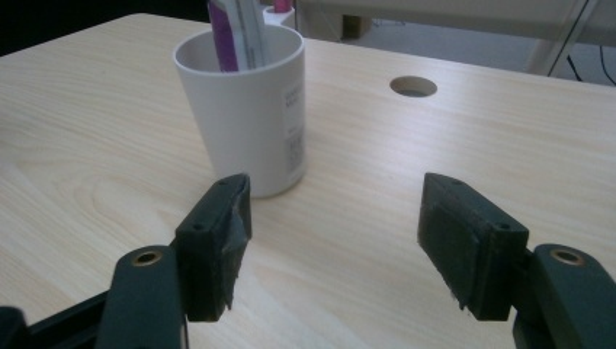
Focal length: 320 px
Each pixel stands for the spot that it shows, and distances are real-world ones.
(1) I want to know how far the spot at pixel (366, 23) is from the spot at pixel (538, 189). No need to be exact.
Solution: From the spot at pixel (366, 23) to the spot at pixel (538, 189) it is 226 cm.
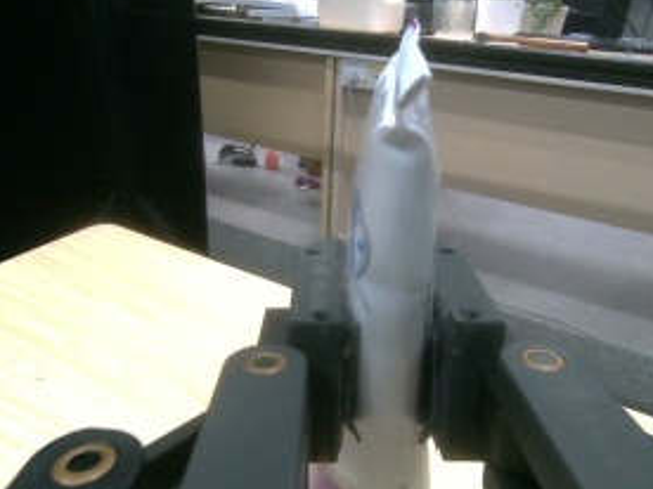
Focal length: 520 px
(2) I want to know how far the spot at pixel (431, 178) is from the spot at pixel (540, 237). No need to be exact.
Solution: From the spot at pixel (431, 178) to the spot at pixel (540, 237) it is 208 cm.
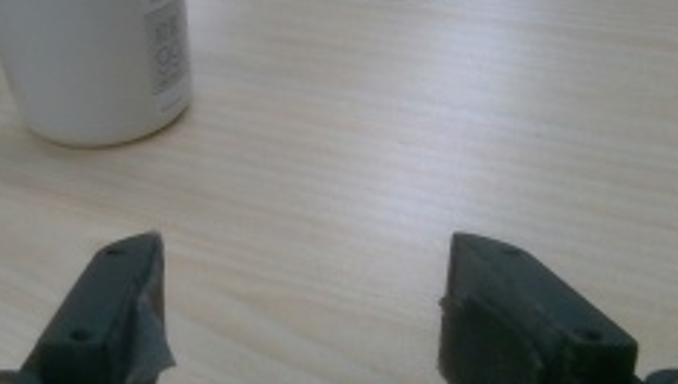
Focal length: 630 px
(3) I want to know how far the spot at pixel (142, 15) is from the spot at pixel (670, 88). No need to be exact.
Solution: From the spot at pixel (142, 15) to the spot at pixel (670, 88) it is 21 cm.
